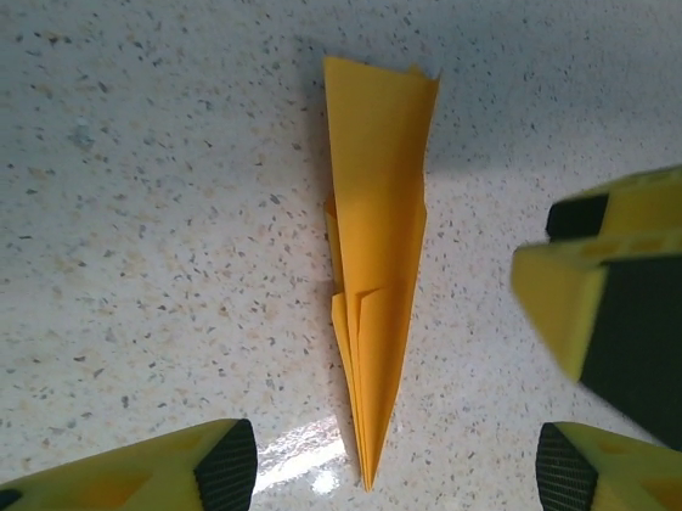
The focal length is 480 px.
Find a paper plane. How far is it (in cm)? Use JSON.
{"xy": [379, 284], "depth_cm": 22.8}
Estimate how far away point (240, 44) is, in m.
0.195
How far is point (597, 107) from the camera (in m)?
0.358
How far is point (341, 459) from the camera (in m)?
0.225
